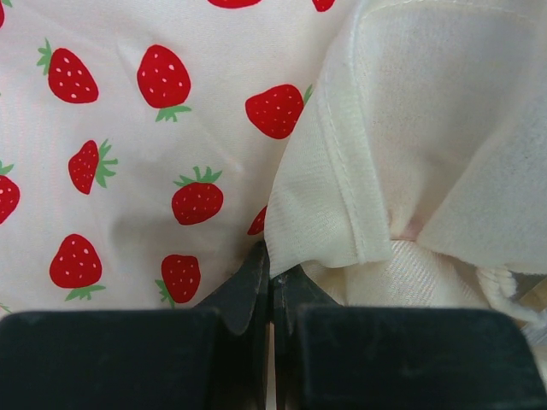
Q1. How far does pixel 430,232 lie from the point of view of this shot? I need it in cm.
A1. It's 11.9 cm away.

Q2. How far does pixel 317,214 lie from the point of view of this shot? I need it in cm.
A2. It's 10.8 cm away.

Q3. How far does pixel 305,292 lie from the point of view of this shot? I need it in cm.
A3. It's 8.9 cm away.

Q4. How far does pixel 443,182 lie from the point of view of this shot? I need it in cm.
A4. It's 11.9 cm away.

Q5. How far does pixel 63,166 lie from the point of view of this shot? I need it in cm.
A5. It's 12.8 cm away.

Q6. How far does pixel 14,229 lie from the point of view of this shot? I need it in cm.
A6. It's 13.1 cm away.

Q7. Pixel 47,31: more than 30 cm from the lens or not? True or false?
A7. false

